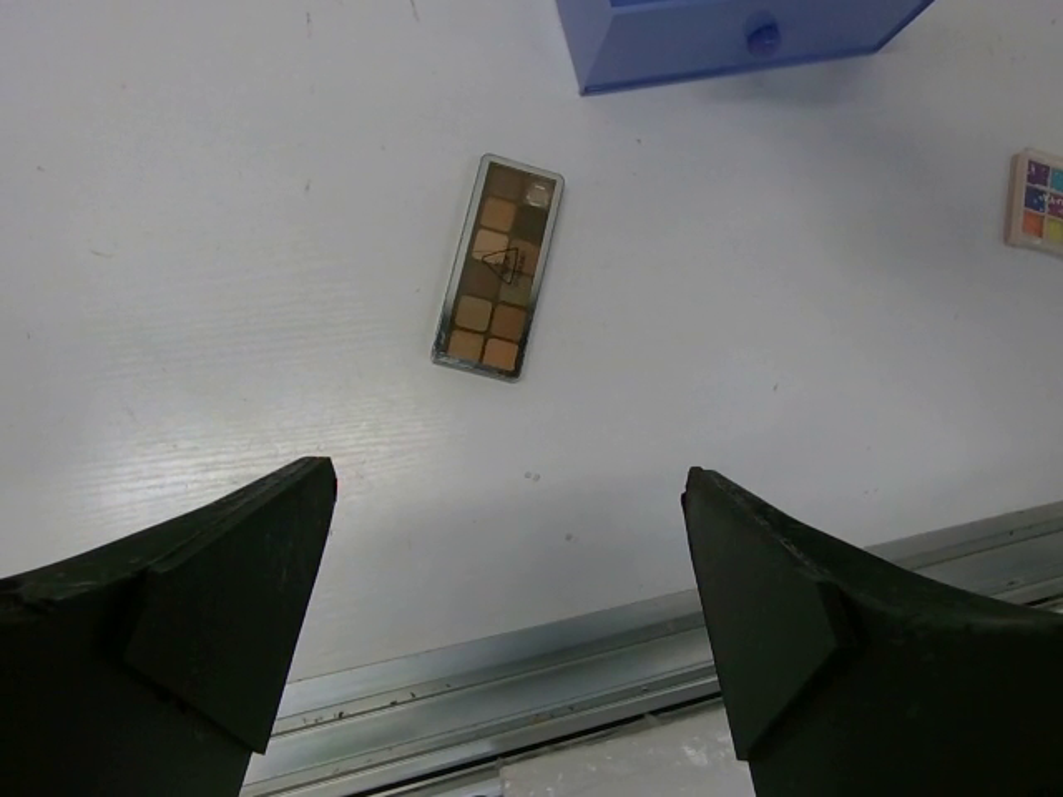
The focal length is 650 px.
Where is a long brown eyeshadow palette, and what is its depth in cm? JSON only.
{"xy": [500, 264], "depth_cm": 38.2}
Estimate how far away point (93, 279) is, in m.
0.349
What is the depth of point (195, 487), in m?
0.345
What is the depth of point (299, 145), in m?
0.376
